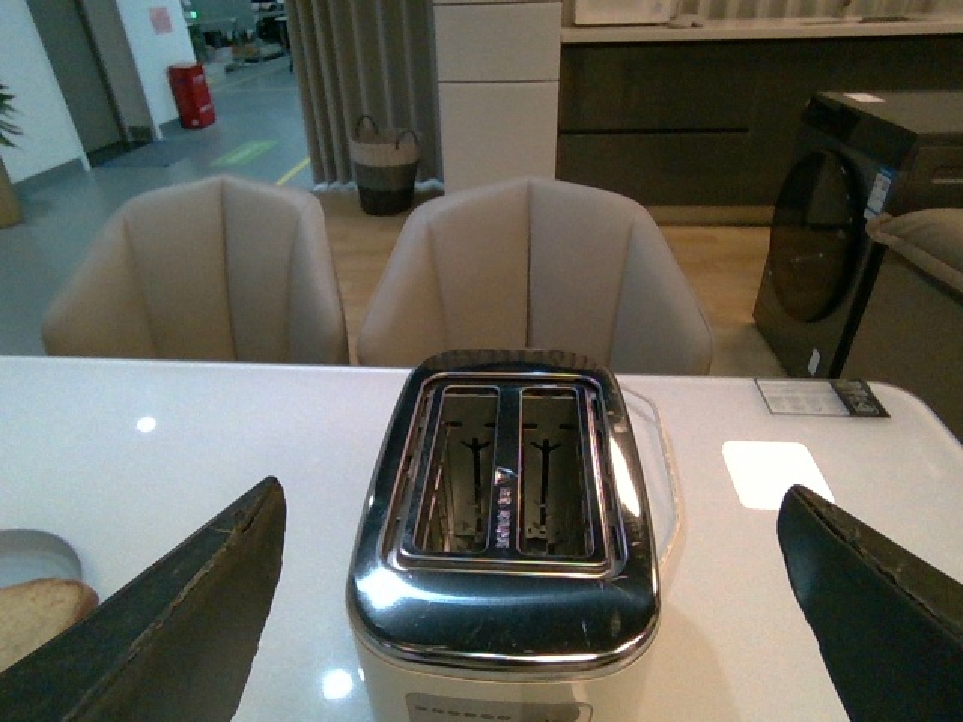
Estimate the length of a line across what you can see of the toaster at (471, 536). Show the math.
Actual size ≈ 15.3 cm
Edge pixels: (355, 536), (652, 536)
Size in the image = 652 − 355 = 297 px
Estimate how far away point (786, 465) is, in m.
0.628
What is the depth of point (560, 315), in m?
0.918
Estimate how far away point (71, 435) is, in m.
0.688
